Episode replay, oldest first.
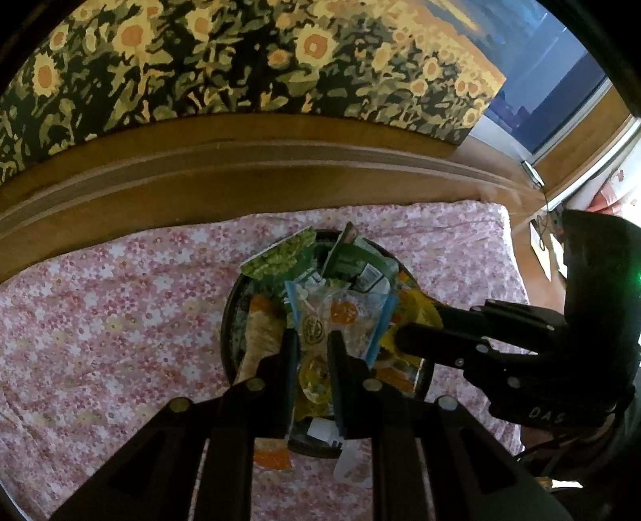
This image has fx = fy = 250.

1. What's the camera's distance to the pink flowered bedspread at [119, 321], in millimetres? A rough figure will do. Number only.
122
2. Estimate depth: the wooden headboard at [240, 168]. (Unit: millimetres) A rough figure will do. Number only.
135
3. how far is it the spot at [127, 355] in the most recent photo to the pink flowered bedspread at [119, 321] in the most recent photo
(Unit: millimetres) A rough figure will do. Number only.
24
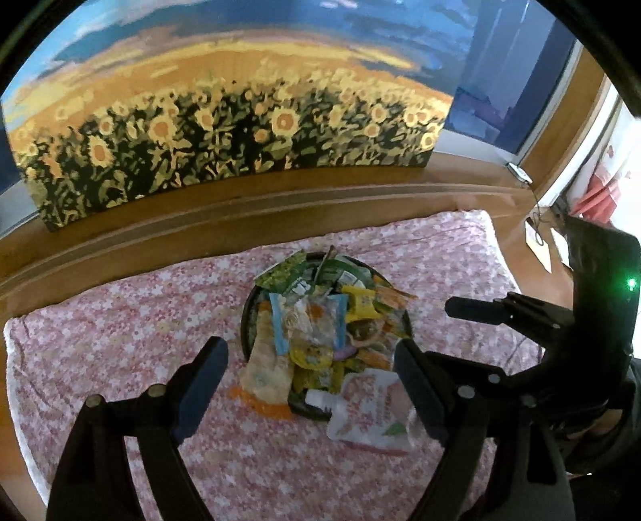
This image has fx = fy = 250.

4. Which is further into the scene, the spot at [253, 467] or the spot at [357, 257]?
spot at [357, 257]
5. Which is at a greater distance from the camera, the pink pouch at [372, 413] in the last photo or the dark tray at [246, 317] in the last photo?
dark tray
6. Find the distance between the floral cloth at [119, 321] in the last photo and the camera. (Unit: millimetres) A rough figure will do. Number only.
182
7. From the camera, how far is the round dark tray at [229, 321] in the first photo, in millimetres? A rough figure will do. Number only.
146
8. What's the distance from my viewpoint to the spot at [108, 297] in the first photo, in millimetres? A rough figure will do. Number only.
122
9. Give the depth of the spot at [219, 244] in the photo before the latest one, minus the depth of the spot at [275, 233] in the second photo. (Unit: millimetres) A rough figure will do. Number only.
-89
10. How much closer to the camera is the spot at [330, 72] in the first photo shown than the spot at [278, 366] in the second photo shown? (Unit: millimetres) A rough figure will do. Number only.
49
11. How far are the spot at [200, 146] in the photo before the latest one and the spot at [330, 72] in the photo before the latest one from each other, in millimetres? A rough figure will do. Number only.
101
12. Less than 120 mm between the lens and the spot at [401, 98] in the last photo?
no
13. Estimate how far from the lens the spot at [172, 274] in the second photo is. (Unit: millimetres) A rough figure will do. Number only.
212
